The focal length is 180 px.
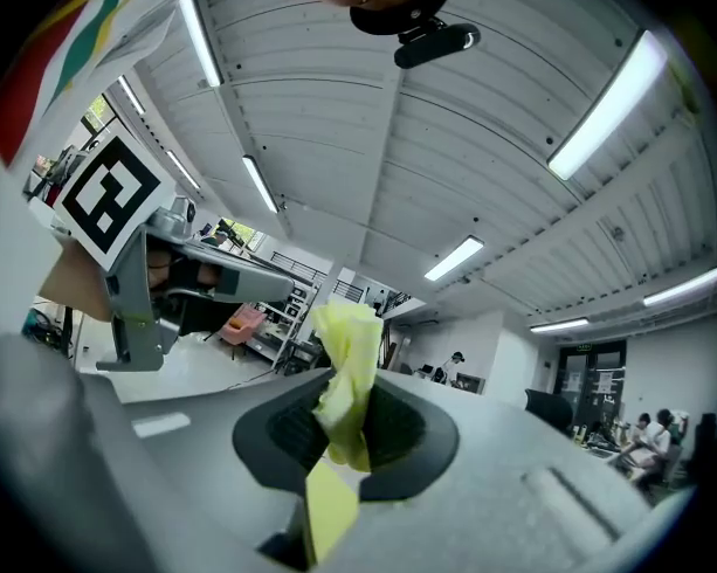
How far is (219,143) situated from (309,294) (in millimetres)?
3071

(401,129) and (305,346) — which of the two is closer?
(401,129)

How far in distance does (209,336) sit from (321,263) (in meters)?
3.639

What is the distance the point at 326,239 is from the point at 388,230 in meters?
1.563

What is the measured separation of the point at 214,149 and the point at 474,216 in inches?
157.82

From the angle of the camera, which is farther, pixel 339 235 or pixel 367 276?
pixel 367 276

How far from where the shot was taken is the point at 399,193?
1923mm

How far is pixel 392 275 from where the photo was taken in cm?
399.1

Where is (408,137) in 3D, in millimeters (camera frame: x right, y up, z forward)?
(466, 1338, 1267)

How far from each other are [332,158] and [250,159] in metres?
1.068

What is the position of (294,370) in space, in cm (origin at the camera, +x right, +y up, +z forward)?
(-113.0, -149.4, 285.8)

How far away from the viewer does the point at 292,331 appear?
3.223 meters

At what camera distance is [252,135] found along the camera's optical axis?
168.6 cm

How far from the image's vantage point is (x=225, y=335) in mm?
2258

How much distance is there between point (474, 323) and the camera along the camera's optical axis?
369.5cm

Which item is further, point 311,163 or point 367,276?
point 367,276

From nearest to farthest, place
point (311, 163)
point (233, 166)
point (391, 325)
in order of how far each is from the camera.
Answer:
1. point (311, 163)
2. point (233, 166)
3. point (391, 325)

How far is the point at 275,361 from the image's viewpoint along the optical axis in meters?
2.834

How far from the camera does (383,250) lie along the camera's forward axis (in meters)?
3.265

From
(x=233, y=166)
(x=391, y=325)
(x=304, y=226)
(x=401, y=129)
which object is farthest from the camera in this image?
(x=391, y=325)

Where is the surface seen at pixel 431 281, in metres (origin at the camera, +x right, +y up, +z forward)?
(1.517, 0.105, 3.544)

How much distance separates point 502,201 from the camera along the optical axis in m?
1.401

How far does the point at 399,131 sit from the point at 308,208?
179.6 cm
